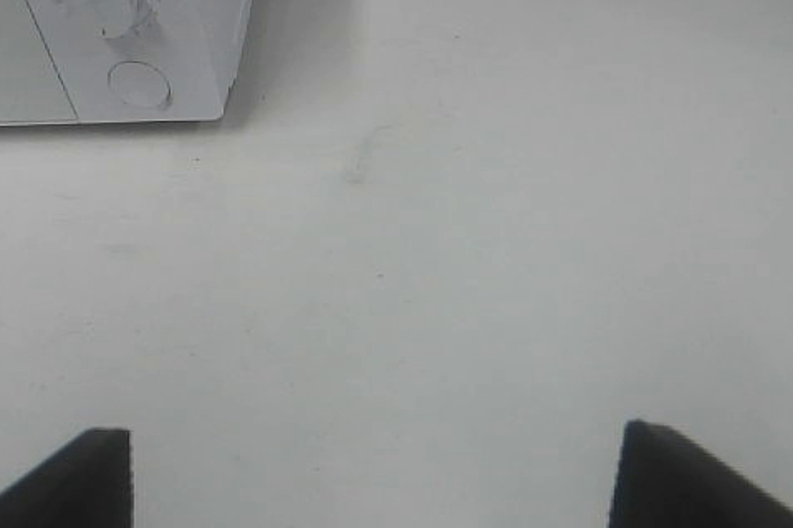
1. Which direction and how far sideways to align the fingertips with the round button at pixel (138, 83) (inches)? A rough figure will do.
left by 5
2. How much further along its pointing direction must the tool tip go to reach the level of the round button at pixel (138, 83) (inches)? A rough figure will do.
16
